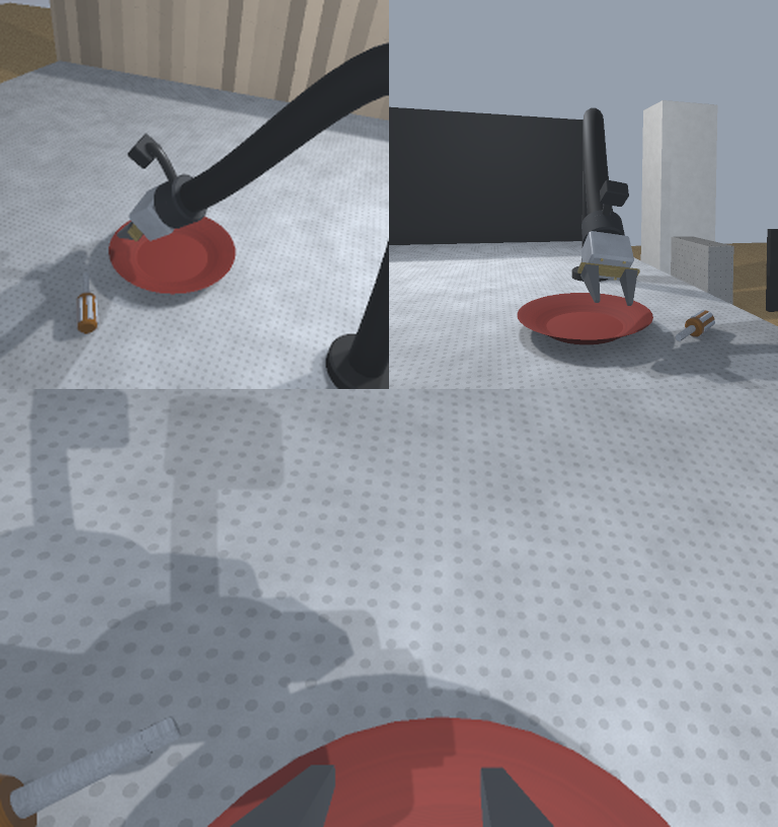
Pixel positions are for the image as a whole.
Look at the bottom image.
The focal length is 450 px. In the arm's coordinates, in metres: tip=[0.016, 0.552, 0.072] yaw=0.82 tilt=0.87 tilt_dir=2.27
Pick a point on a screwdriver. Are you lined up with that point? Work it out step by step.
Screwdriver: pixel (6, 812)
Where the gripper would land if it went straight down: (395, 809)
Gap right in the image ~ -0.117 m
Gap up in the image ~ -0.008 m
Image right, in the arm's axes = (cos(yaw), sin(yaw)) = (cos(0.82), sin(0.82)) = (0.682, 0.731)
Image up, in the arm's axes = (-sin(yaw), cos(yaw)) = (-0.731, 0.682)
Move = gap right * image right + gap up * image up = -0.117 * (0.682, 0.731) + (-0.008) * (-0.731, 0.682) = (-0.074, -0.091) m
Goal = tip + move = (0.016, 0.552) + (-0.074, -0.091) = (-0.058, 0.461) m
Length of the move = sqrt((-0.074)**2 + (-0.091)**2) = 0.117 m
Lined up (within 0.02 m)? 0.117 >= 0.02, so no
